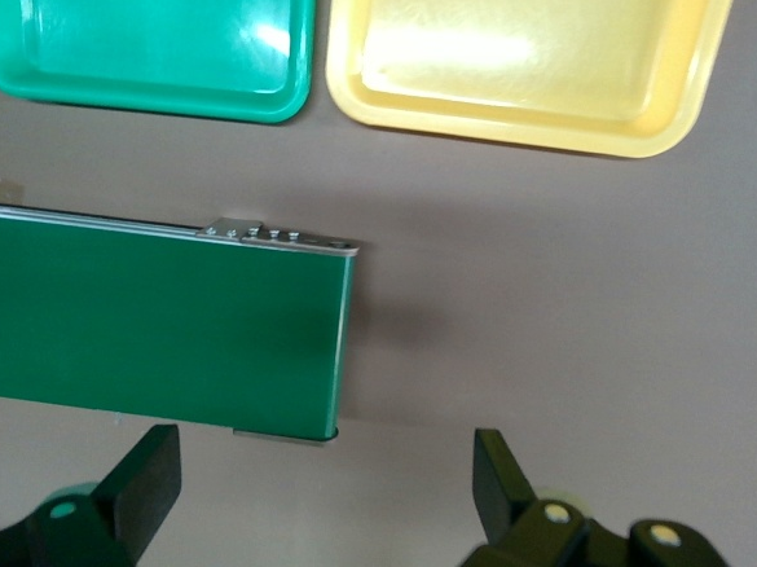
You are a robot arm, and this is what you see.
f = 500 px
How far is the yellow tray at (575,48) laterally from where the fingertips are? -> 16.9 cm right.
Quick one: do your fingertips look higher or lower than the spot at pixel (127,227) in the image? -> Lower.
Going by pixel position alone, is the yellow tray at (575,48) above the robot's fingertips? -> Yes.
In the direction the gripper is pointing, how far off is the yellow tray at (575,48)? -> ~22.6 cm.
